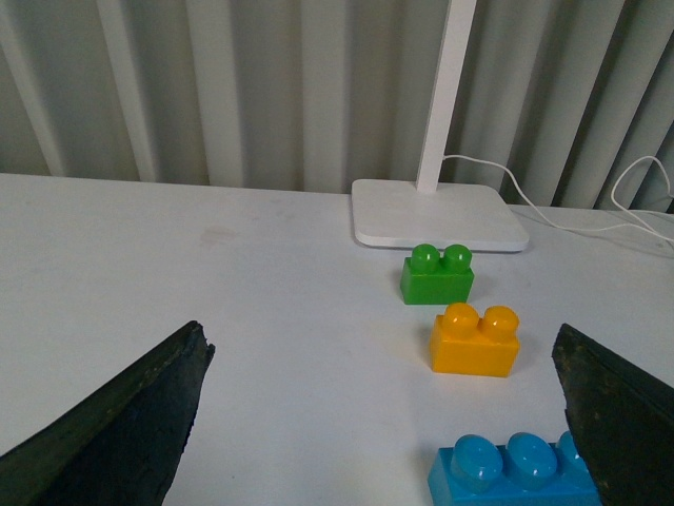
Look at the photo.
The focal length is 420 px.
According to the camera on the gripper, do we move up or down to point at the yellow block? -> down
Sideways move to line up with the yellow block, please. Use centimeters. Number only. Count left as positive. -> -9.4
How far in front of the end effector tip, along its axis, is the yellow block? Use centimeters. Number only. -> 17.3
